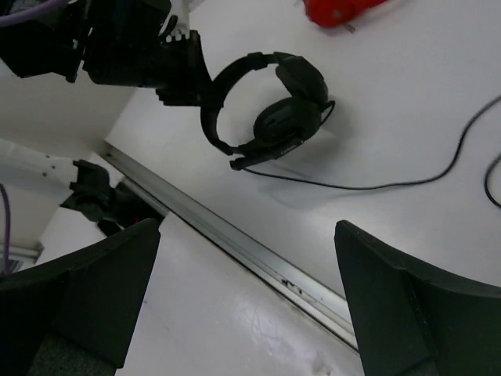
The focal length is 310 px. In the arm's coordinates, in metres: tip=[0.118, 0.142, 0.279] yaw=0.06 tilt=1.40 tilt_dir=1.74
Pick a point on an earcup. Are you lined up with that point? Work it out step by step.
Earcup: pixel (293, 117)
Where the gripper would land, going straight down: (377, 297)
Error right in the picture ≈ -0.043 m
Error up in the picture ≈ 0.207 m
Picture right, in the arm's axes = (cos(yaw), sin(yaw)) = (cos(0.06), sin(0.06)) = (0.998, 0.060)
Picture up, in the arm's axes = (-sin(yaw), cos(yaw)) = (-0.060, 0.998)
Move = error right · picture right + error up · picture up = -0.043 · (0.998, 0.060) + 0.207 · (-0.060, 0.998) = (-0.055, 0.204) m
Target = tip + move = (0.118, 0.142) + (-0.055, 0.204) = (0.063, 0.346) m
Length of the move = √((-0.055)² + 0.204²) = 0.211 m
Lined up (within 0.02 m)? 0.211 ≥ 0.02, so no
